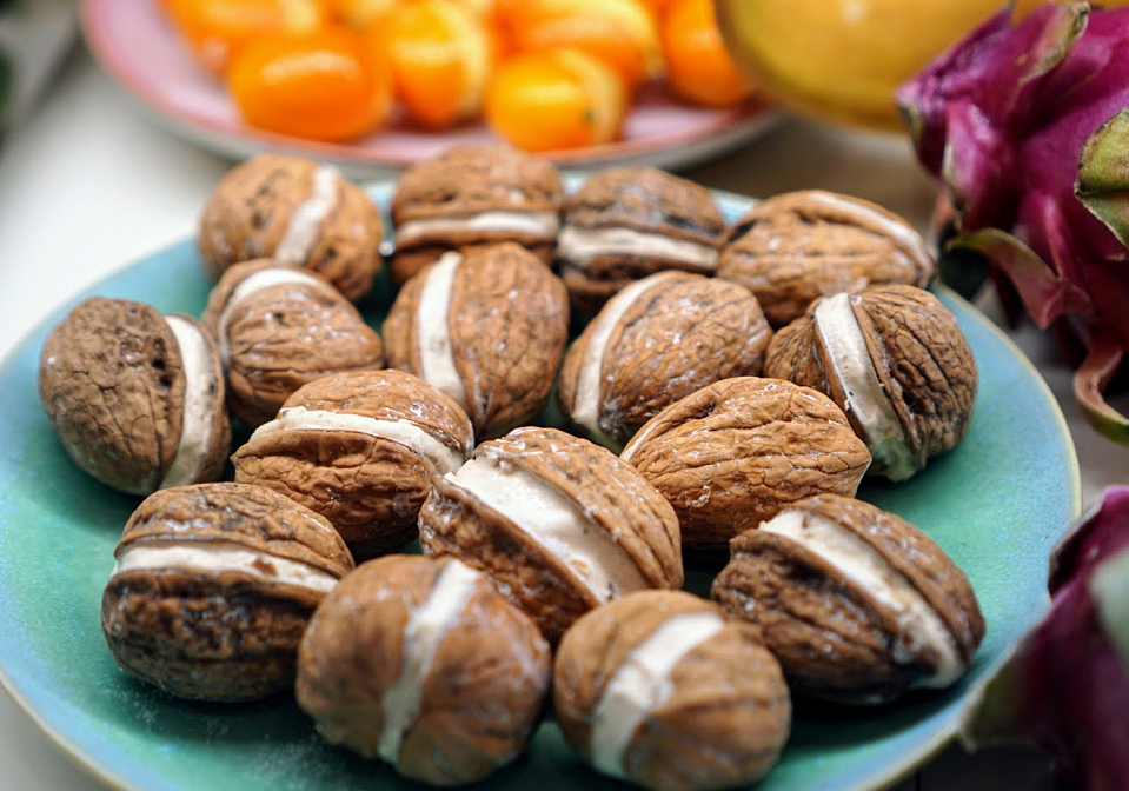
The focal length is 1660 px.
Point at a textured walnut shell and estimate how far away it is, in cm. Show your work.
Pixel: (849, 609)
Opposite edges: (726, 566), (978, 644)
Span in pixels = √((978 - 726)² + (644 - 566)²) = 264 px
True span ≈ 3.9 cm
Distance = focal length × true span / span in pixels = 1660 × 3.9 / 264 = 24.5 cm
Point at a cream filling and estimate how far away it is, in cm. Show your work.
Pixel: (220, 563)
Opposite edges: (121, 553), (336, 577)
Span in pixels = √((336 - 121)² + (577 - 553)²) = 216 px
True span ≈ 3.3 cm
Distance = focal length × true span / span in pixels = 1660 × 3.3 / 216 = 25.4 cm
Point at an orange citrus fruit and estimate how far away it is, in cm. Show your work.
Pixel: (311, 85)
Opposite edges: (227, 75), (391, 93)
Span in pixels = √((391 - 227)² + (93 - 75)²) = 165 px
True span ≈ 4.1 cm
Distance = focal length × true span / span in pixels = 1660 × 4.1 / 165 = 41.2 cm
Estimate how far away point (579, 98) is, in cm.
40.5
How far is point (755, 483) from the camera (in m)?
0.275
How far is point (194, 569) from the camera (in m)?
0.253
